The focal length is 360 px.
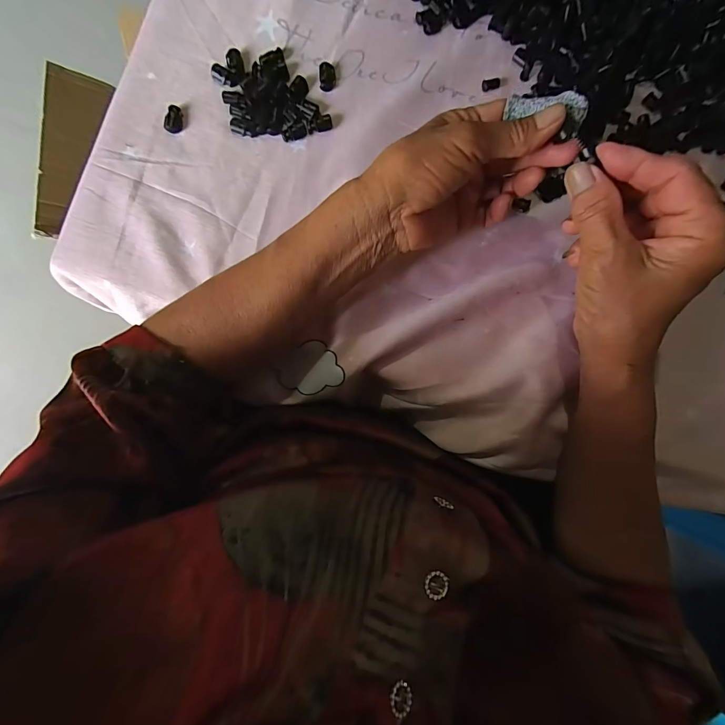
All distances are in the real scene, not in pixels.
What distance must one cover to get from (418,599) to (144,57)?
457 millimetres

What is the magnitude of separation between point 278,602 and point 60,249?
0.33 metres

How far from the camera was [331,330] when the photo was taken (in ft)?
0.96

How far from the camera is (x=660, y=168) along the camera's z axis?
0.19 metres

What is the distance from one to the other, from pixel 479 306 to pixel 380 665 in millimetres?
234

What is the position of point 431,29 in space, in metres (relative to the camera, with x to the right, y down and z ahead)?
(0.059, -0.286, 0.312)

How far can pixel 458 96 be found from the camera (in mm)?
312

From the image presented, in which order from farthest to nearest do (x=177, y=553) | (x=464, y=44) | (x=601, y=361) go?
(x=464, y=44) > (x=601, y=361) > (x=177, y=553)

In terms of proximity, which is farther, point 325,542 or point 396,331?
point 396,331

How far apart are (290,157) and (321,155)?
26 mm

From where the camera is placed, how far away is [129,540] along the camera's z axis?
0.15 metres

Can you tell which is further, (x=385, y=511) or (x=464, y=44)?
(x=464, y=44)

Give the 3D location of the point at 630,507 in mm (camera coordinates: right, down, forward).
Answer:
(176, 95, 239)

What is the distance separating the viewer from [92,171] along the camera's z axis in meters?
0.30

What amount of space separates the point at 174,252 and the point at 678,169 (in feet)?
1.11

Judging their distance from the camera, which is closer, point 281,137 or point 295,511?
point 295,511

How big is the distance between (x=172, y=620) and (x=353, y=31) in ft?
1.41

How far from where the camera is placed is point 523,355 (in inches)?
11.23

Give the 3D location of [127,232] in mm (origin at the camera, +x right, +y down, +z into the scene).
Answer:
(-195, -108, 301)

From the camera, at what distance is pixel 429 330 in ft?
0.93

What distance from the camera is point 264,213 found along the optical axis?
302 mm

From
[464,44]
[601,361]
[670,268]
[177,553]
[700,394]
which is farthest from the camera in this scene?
[464,44]

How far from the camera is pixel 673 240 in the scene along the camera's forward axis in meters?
0.20
